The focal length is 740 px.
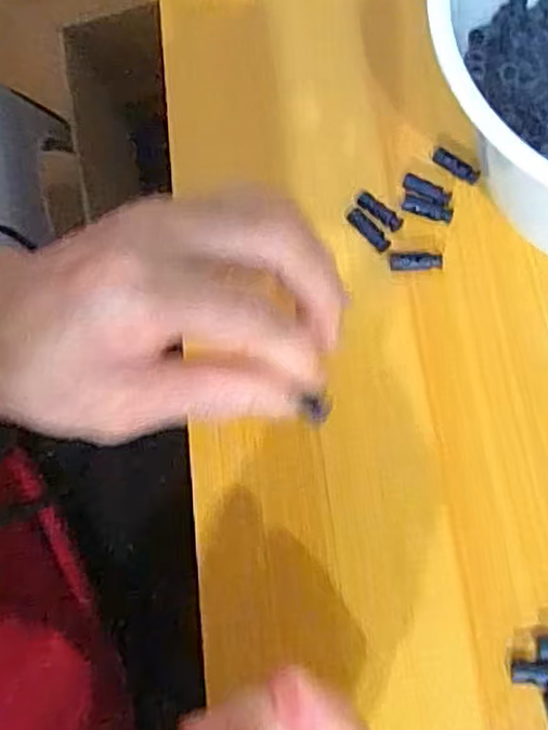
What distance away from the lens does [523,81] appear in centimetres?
26.5

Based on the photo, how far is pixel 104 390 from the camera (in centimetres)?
23.6

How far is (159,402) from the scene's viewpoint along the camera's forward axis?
245 millimetres

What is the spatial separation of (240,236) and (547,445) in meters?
0.16

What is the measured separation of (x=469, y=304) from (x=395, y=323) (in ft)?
0.11

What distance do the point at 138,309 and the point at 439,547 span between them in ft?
0.52

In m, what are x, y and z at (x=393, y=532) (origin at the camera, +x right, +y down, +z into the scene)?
(0.050, 0.064, 0.306)

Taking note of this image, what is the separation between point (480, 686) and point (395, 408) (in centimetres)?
10.5

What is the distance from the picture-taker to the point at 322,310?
0.24 metres

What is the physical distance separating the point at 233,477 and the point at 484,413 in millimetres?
107

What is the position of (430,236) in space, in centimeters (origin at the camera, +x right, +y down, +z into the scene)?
(7.1, -5.9, 32.2)

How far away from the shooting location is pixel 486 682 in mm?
286

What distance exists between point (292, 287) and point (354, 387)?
95 mm

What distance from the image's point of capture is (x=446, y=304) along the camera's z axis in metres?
0.32

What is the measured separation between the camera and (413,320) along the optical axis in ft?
1.06

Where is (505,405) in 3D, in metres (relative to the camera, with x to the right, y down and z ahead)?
(0.098, 0.016, 0.308)

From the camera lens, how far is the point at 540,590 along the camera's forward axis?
28.8cm

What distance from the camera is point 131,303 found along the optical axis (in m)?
0.22
